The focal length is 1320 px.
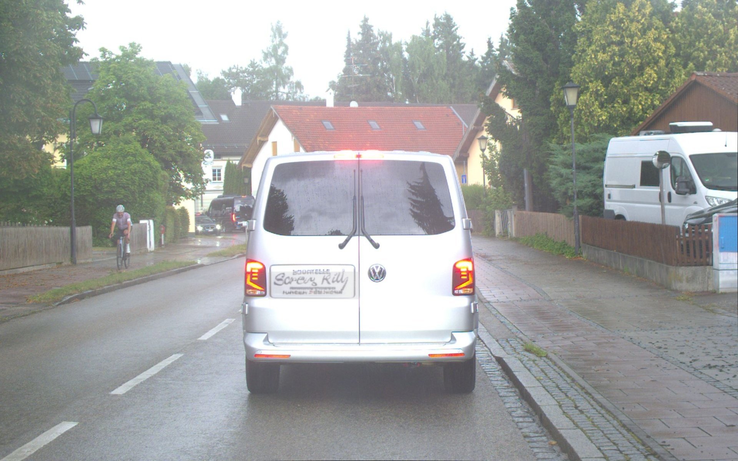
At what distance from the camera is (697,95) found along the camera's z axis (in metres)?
30.1

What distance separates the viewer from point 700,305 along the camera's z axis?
19.2 meters

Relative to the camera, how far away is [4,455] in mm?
8156

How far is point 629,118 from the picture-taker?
111 ft

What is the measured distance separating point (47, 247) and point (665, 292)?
58.8 ft

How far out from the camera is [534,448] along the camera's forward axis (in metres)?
8.36

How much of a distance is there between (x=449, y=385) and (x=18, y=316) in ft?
35.9

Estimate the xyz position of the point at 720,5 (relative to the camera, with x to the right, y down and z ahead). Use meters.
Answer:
(9.50, -5.88, 35.39)

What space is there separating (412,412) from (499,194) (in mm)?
51702

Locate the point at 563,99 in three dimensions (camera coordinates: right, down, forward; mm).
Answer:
(5558, -3547, 37175)

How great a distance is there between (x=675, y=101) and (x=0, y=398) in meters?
26.4

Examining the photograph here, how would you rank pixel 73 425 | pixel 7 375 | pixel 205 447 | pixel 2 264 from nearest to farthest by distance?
pixel 205 447
pixel 73 425
pixel 7 375
pixel 2 264

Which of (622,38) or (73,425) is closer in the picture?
(73,425)

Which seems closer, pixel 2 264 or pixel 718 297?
pixel 718 297

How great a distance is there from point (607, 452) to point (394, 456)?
2334mm

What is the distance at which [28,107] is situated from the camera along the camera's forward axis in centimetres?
2754

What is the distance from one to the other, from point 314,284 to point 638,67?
25.8 m

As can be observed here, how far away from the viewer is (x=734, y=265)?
20.2 metres

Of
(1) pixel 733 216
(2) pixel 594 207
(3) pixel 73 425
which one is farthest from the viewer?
(2) pixel 594 207

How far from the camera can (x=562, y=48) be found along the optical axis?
3779 centimetres

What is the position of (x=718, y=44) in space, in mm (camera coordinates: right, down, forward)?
(9231, -4730, 34586)

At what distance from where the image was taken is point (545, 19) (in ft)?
126

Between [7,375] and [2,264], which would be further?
[2,264]
